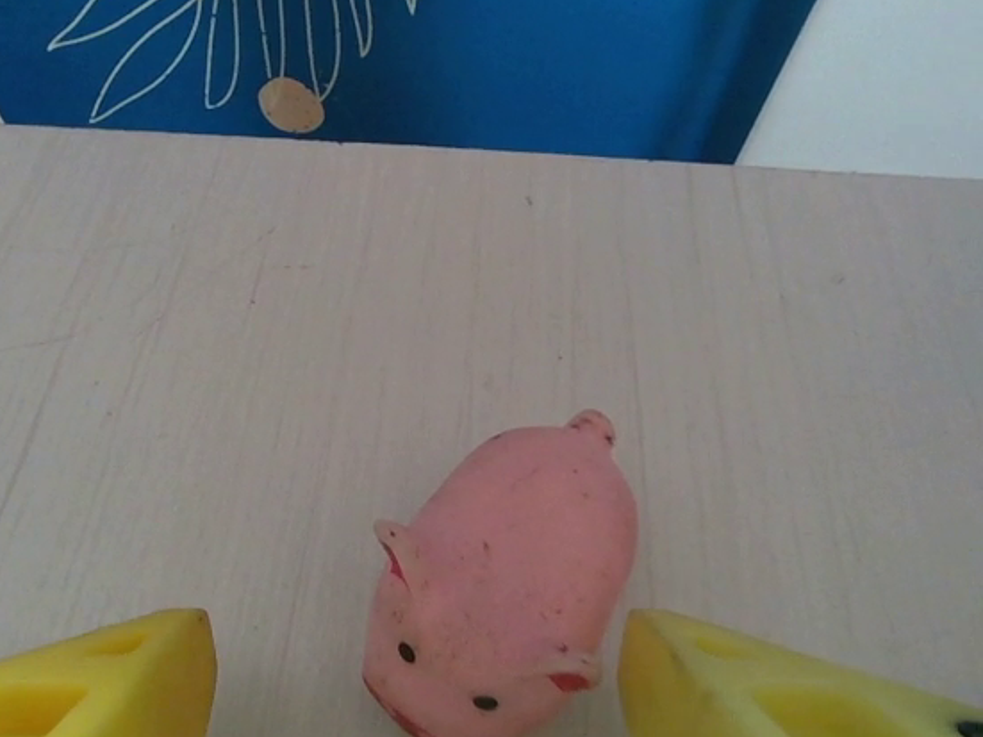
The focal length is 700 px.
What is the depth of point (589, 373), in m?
0.132
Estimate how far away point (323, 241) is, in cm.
15.0
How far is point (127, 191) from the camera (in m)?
0.159
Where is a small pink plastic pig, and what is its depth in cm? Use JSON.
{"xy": [502, 586], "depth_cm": 8.9}
